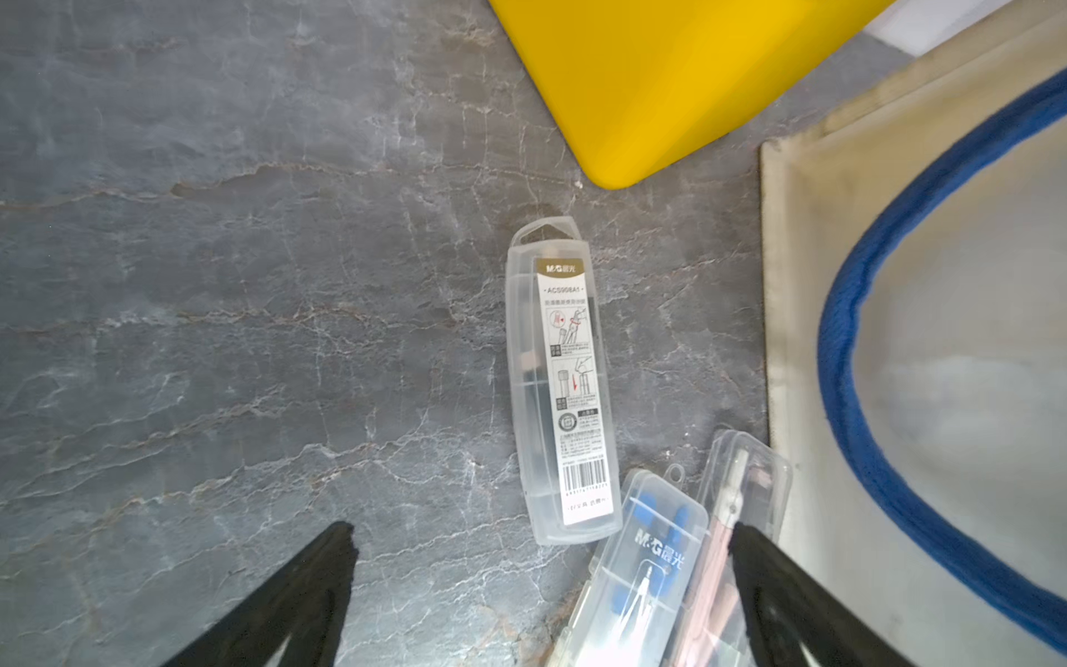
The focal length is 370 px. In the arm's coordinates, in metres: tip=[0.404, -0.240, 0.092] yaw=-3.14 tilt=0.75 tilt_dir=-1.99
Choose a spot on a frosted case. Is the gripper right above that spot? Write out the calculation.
Frosted case: pixel (557, 382)
Spot straight below the gripper: (480, 485)
Gap right in the image ≈ 0.028 m
Gap up in the image ≈ 0.043 m
Image right, in the arm's axes = (cos(yaw), sin(yaw)) = (cos(-3.14), sin(-3.14)) = (-1.000, -0.002)
Image up, in the arm's axes = (-sin(yaw), cos(yaw)) = (0.002, -1.000)
Move = gap right × image right + gap up × image up = 0.028 × (-1.000, -0.002) + 0.043 × (0.002, -1.000) = (-0.028, -0.043) m
Target = tip + move = (0.404, -0.240) + (-0.028, -0.043) = (0.376, -0.283) m
Length of the move = √((-0.028)² + (-0.043)²) = 0.051 m
Lined up (within 0.02 m)? 0.051 ≥ 0.02, so no
